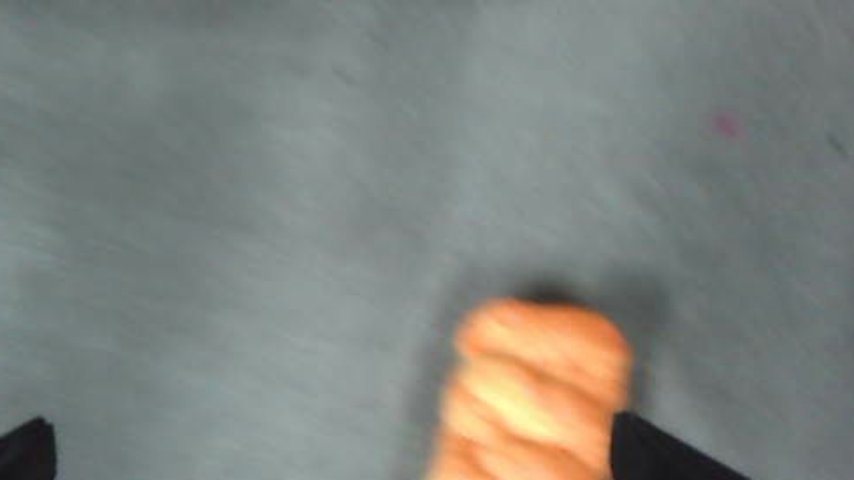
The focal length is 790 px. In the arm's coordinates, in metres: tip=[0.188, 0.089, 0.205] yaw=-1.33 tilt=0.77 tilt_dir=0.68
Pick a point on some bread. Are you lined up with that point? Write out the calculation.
Bread: pixel (526, 463)
Where the gripper would land if lowered vertically: (504, 476)
Gap right in the picture ≈ 0.007 m
Gap up in the picture ≈ 0.004 m
Picture right, in the arm's axes = (cos(yaw), sin(yaw)) = (cos(-1.33), sin(-1.33)) = (0.238, -0.971)
Picture up, in the arm's axes = (-sin(yaw), cos(yaw)) = (0.971, 0.238)
Move = gap right · picture right + gap up · picture up = 0.007 · (0.238, -0.971) + 0.004 · (0.971, 0.238) = (0.006, -0.006) m
New position = tip + move = (0.188, 0.089) + (0.006, -0.006) = (0.194, 0.083) m
Length of the move = √(0.006² + (-0.006)²) = 0.008 m
Lined up (within 0.02 m)? 0.008 < 0.02, so yes
